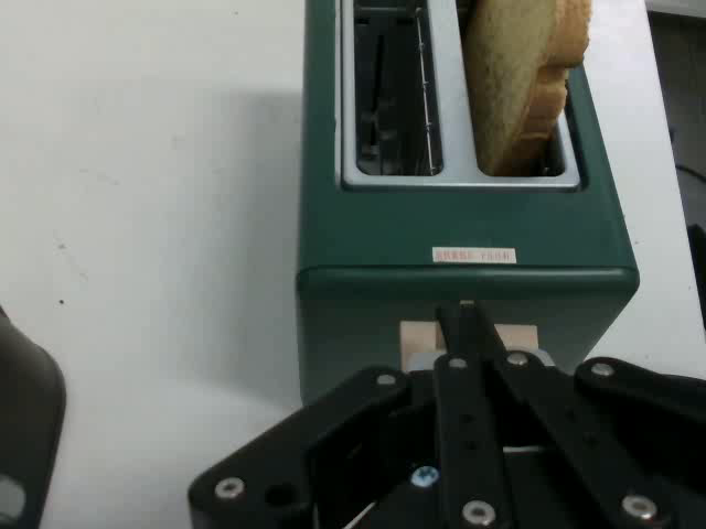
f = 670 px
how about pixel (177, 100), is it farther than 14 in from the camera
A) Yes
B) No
A
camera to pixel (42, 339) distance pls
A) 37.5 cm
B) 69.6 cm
A
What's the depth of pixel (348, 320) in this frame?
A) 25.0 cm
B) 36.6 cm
A
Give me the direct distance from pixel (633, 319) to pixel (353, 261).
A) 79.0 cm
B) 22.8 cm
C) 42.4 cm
B
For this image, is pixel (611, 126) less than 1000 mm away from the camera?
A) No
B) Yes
B
